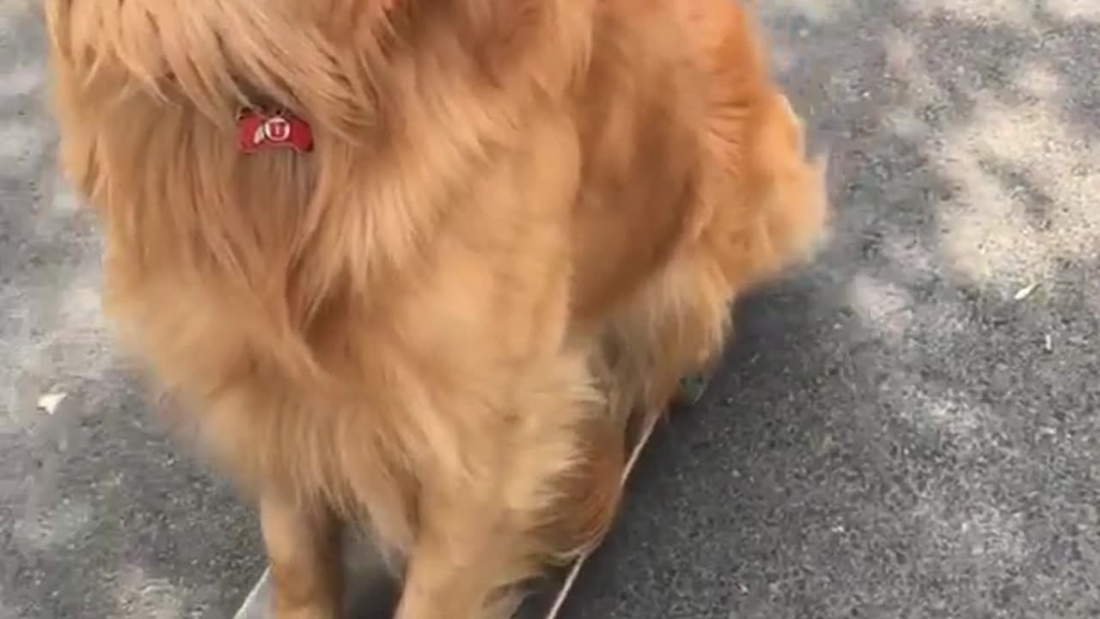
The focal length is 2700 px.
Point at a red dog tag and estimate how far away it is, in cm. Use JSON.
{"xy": [271, 131], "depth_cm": 130.8}
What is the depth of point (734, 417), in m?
1.731
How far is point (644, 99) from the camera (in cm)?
148.4
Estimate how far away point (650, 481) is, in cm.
169.7
